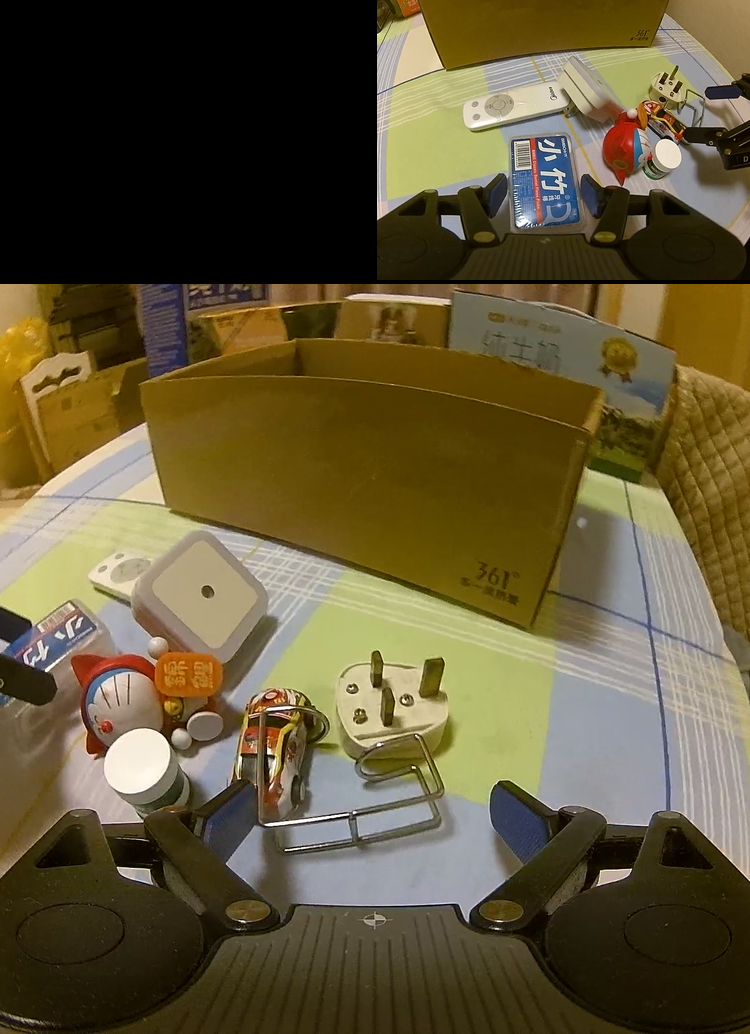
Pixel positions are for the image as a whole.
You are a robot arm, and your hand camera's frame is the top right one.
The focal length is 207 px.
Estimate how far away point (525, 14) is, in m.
0.22
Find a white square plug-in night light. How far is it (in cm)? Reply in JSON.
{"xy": [584, 92], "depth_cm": 17.7}
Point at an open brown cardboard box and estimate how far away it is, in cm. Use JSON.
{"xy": [544, 17], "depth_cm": 22.6}
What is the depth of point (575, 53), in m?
0.28
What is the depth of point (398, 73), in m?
0.26
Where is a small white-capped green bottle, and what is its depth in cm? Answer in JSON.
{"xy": [662, 159], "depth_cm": 16.3}
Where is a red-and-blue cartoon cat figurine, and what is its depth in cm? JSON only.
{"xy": [624, 146], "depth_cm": 15.9}
